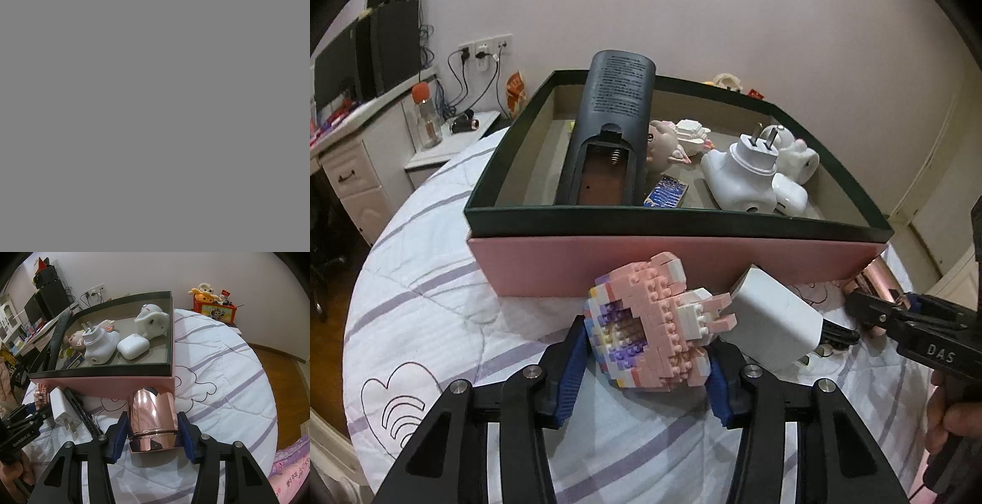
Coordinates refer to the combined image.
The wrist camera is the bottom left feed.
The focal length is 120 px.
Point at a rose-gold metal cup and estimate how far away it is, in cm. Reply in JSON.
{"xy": [153, 418], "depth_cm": 8.9}
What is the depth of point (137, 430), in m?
0.088
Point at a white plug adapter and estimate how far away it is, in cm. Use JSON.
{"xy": [99, 345], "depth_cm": 15.3}
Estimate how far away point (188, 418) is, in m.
0.116
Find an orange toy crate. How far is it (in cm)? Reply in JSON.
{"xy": [215, 308], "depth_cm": 64.8}
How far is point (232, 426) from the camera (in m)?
0.100
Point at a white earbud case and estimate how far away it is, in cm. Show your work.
Position in the image: (133, 346)
Edge pixels: (121, 353), (145, 338)
Apparent size = √((145 - 121)² + (353 - 338)²) = 28 px
True size ≈ 4.0 cm
Depth = focal length × true size / apparent size = 120 × 4.0 / 28 = 17.1 cm
